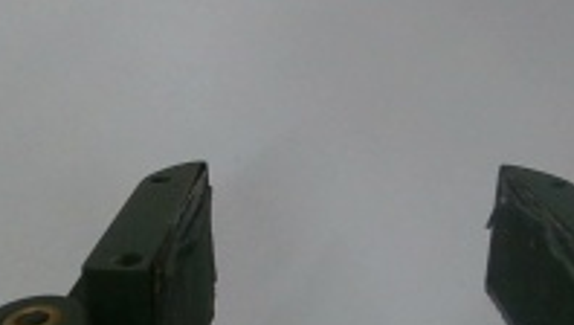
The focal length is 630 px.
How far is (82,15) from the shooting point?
202 mm

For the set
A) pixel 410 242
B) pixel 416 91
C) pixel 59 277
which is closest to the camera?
pixel 59 277

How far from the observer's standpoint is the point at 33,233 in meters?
0.169

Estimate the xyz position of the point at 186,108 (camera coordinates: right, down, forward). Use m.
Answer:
(-0.030, -0.016, 0.193)

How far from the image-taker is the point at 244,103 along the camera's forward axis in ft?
0.648

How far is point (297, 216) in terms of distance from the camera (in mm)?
183

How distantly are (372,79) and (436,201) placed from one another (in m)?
0.046

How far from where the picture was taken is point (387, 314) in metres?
0.174

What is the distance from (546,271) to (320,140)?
11.2cm

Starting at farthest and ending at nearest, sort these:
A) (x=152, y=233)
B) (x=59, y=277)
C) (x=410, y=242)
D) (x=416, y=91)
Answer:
1. (x=416, y=91)
2. (x=410, y=242)
3. (x=59, y=277)
4. (x=152, y=233)

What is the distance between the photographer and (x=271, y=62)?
206 mm

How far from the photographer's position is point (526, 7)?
0.773 ft

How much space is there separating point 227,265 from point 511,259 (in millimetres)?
89

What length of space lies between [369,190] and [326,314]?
4.2 cm

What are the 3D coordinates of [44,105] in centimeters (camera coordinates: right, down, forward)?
(-6.9, -1.6, 18.6)

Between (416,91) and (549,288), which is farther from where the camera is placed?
(416,91)

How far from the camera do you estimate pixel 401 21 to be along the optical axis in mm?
222

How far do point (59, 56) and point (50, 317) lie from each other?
13.4cm

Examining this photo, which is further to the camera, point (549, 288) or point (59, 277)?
point (59, 277)

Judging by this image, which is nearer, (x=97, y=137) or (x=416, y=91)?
(x=97, y=137)

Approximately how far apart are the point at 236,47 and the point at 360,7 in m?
0.048

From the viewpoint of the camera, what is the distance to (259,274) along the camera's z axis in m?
0.174

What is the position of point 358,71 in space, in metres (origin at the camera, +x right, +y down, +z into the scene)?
(0.024, -0.030, 0.210)
